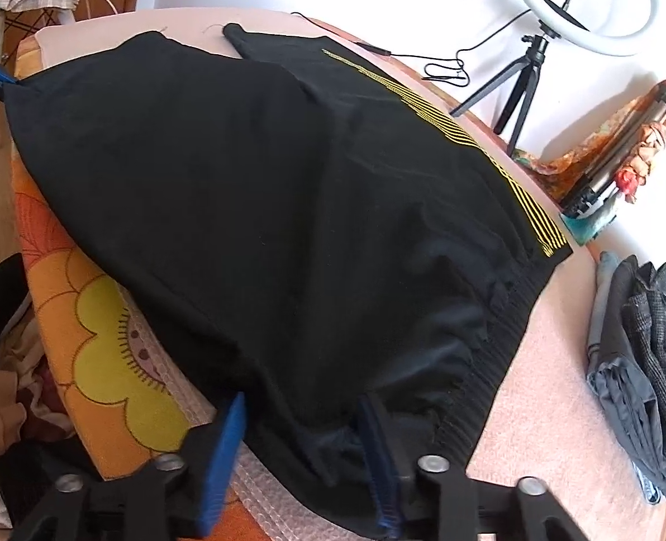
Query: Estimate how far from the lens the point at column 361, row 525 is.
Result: 10.3 cm
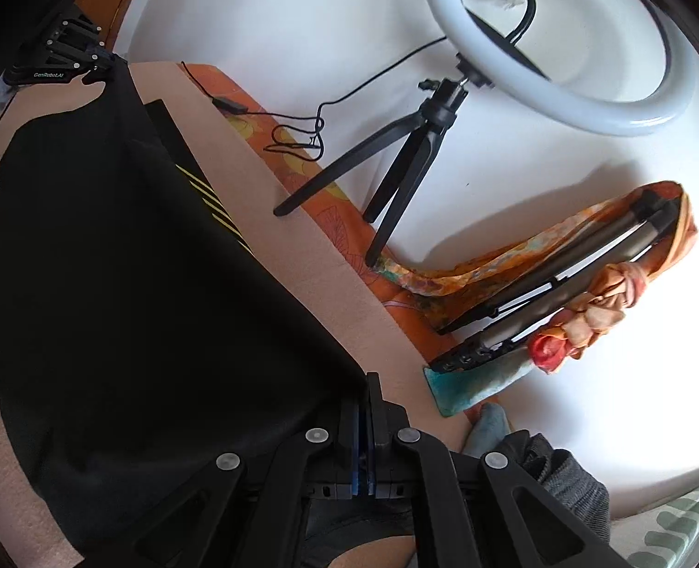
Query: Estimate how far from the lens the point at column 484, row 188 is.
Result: 26.6 cm
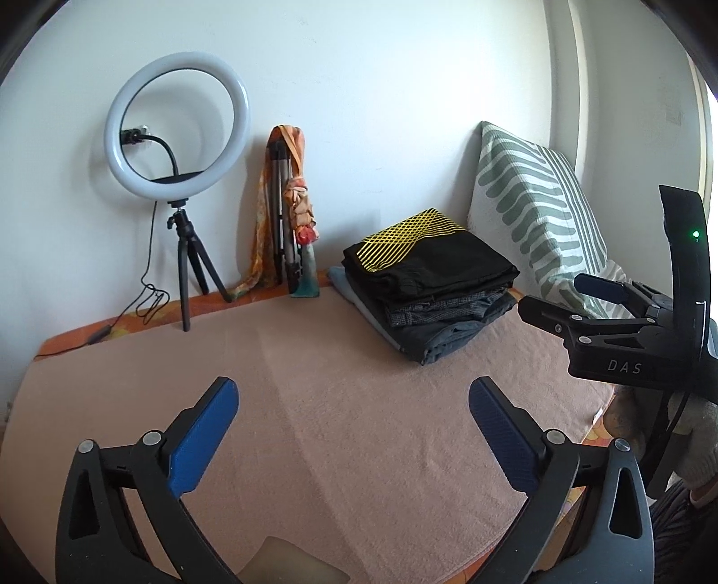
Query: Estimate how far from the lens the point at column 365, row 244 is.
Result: 49.0 cm
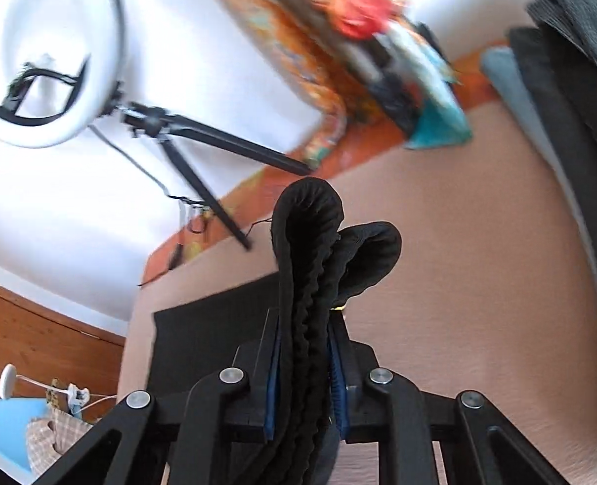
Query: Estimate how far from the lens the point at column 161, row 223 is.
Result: 55.3 cm
